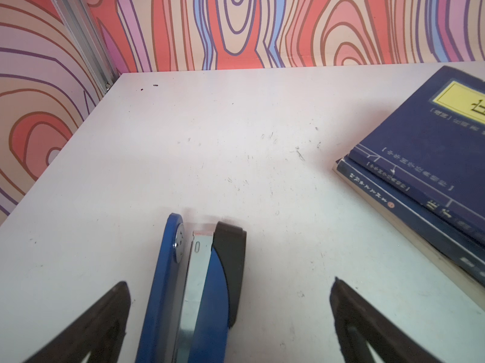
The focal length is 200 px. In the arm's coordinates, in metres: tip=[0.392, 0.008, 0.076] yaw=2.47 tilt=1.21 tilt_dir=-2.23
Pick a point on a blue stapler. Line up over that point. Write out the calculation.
Blue stapler: pixel (187, 298)
Where the gripper would land: (231, 312)
Error right in the image ≈ -0.028 m
Error up in the image ≈ 0.008 m
Image right, in the arm's axes = (cos(yaw), sin(yaw)) = (cos(2.47), sin(2.47)) = (-0.783, 0.622)
Image up, in the arm's axes = (-sin(yaw), cos(yaw)) = (-0.622, -0.783)
Move = error right * image right + error up * image up = -0.028 * (-0.783, 0.622) + 0.008 * (-0.622, -0.783) = (0.017, -0.024) m
Target = tip + move = (0.392, 0.008) + (0.017, -0.024) = (0.409, -0.016) m
Distance to move = sqrt(0.017^2 + (-0.024)^2) = 0.029 m
Lined up before moving (within 0.02 m)? 0.029 >= 0.02, so no
